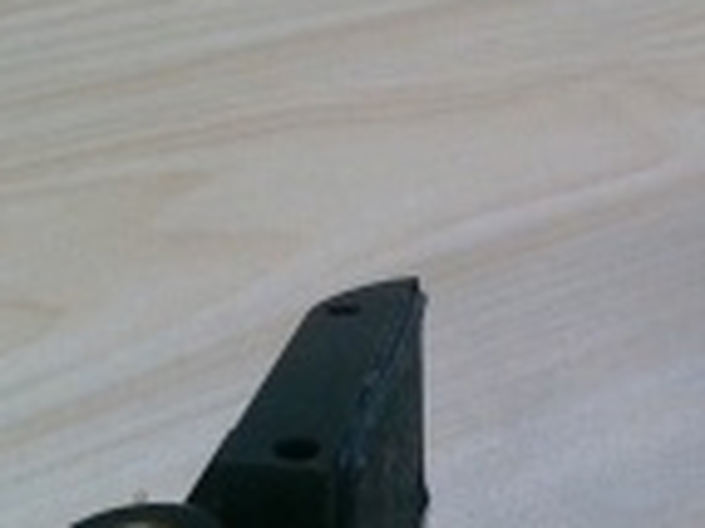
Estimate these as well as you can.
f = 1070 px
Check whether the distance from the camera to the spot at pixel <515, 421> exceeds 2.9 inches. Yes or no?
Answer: Yes.
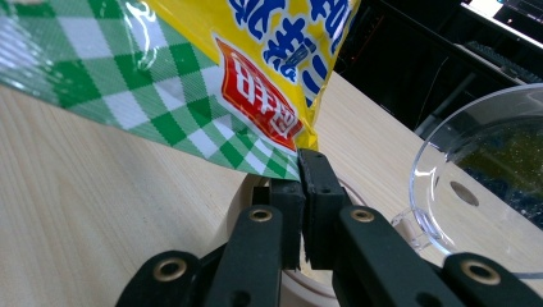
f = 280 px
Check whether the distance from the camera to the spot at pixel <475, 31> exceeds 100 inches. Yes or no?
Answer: No.
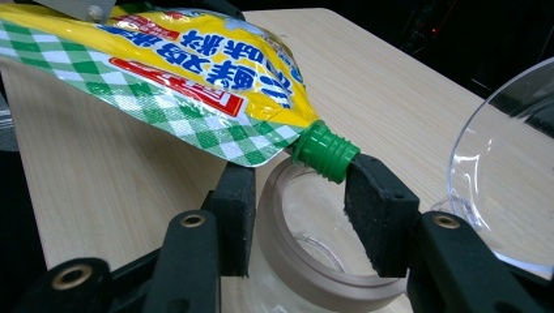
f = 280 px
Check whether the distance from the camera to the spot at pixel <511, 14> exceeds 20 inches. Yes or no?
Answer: Yes.
